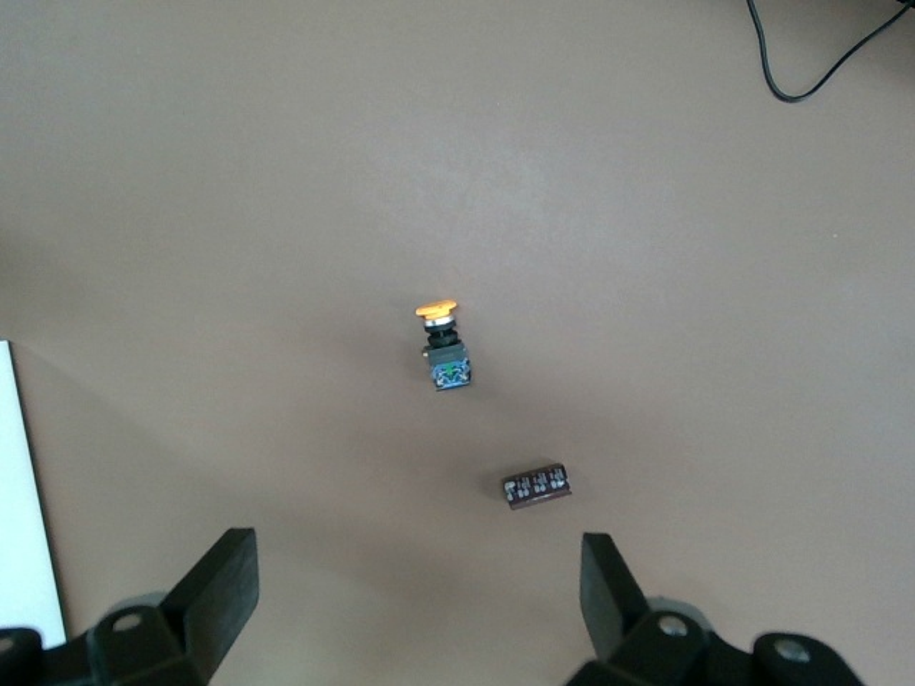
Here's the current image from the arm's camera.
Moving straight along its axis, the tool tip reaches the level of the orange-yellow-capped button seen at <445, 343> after 14.2 inches.
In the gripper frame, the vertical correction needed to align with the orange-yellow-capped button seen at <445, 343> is 0.8 inches up.
